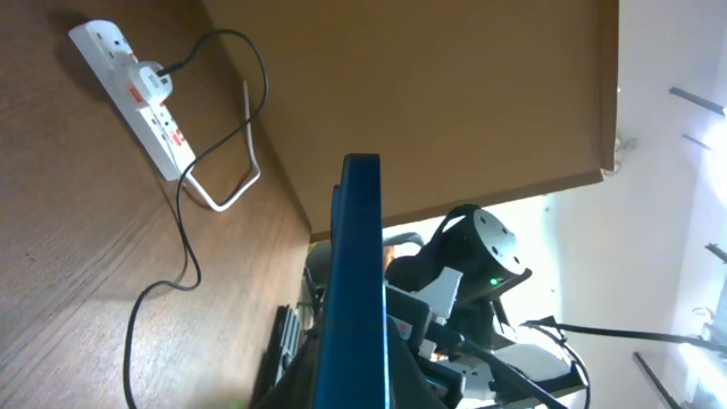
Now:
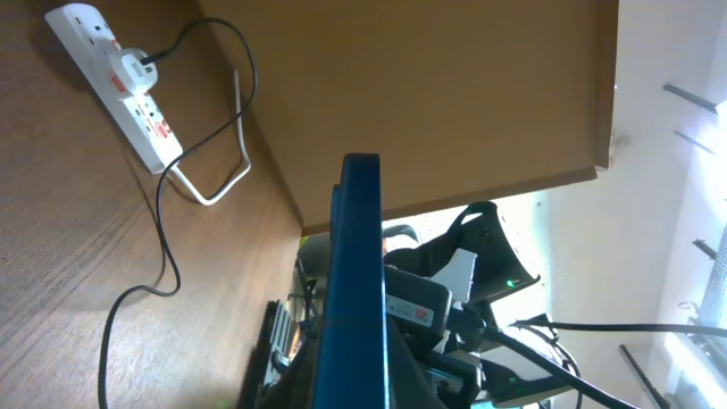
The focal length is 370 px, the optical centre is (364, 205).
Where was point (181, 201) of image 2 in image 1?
[194, 207]
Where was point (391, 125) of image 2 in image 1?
[397, 131]
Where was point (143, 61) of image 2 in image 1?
[159, 73]
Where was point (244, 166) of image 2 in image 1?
[254, 173]
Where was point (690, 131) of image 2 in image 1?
[698, 134]
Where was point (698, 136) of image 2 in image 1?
[706, 139]
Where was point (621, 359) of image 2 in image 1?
[635, 367]
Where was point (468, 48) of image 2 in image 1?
[472, 54]
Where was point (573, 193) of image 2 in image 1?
[581, 198]
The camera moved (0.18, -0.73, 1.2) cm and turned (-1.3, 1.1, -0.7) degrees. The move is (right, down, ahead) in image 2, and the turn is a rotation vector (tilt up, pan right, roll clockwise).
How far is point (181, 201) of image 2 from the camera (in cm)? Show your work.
Match in image 1: (194, 207)
Lens distortion: small
With the camera's turn undone = (194, 207) rotated by (1.3, -1.1, 0.7) degrees = (185, 196)
Parallax in y = 196 - 201 = -5 px, too small to triangulate
Depth by eye: about 54.3 cm
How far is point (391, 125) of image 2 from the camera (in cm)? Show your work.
Match in image 1: (397, 131)
Lens distortion: small
With the camera's turn undone = (397, 131) rotated by (1.3, -1.1, 0.7) degrees = (391, 123)
Parallax in y = 123 - 125 = -2 px, too small to triangulate
Depth by eye: about 87.4 cm
